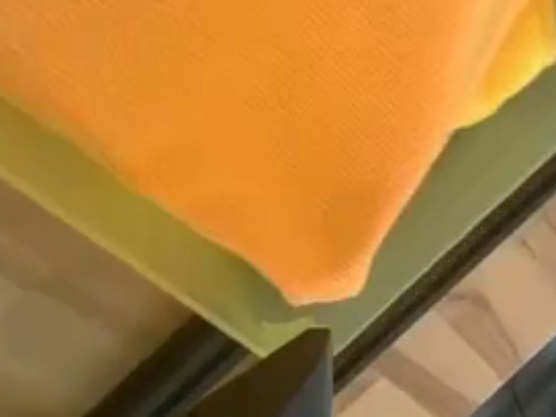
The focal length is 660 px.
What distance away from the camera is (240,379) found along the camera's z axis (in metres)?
0.09

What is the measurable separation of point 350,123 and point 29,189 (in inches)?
3.07

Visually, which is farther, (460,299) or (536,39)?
(460,299)

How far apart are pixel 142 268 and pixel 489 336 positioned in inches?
9.19

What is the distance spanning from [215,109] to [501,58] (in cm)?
8.4

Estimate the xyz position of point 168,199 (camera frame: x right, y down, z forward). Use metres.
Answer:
(-0.028, -0.002, 0.188)

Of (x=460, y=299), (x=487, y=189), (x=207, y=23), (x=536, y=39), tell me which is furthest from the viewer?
(x=460, y=299)

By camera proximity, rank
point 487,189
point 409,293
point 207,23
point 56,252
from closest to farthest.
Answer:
point 207,23
point 487,189
point 56,252
point 409,293

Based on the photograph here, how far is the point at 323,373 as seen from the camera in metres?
0.09

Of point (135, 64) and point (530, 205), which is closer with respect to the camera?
point (135, 64)

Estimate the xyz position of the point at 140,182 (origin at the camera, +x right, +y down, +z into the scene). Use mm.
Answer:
(-35, -6, 184)

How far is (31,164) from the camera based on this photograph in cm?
17.2

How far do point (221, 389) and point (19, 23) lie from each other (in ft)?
0.36

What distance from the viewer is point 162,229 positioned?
20.1cm

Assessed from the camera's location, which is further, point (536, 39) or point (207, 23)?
point (536, 39)

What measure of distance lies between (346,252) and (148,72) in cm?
7.1

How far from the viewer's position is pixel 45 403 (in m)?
0.28

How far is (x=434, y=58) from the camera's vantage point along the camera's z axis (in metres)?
0.16

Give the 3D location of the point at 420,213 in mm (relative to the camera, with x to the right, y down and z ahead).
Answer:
(52, 2, 236)

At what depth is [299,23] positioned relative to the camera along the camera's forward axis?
6.32 inches

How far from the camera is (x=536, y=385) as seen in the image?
166.4cm

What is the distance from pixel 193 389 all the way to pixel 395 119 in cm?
15.5

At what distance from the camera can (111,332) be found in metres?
0.27
